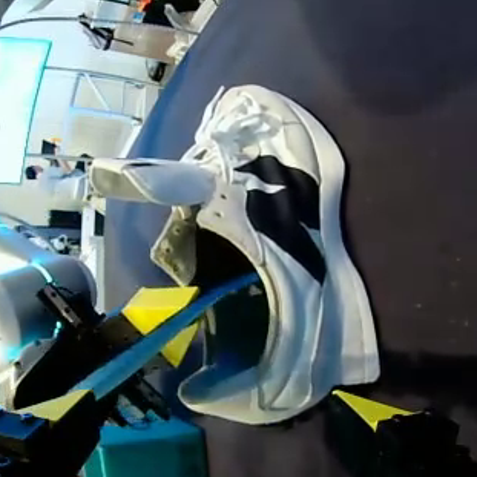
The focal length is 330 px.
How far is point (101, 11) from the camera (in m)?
2.02
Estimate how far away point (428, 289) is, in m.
0.16
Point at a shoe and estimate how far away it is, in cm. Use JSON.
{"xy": [269, 197], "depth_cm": 20.0}
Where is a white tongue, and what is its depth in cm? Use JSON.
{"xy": [146, 181], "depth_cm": 16.6}
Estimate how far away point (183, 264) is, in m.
0.22
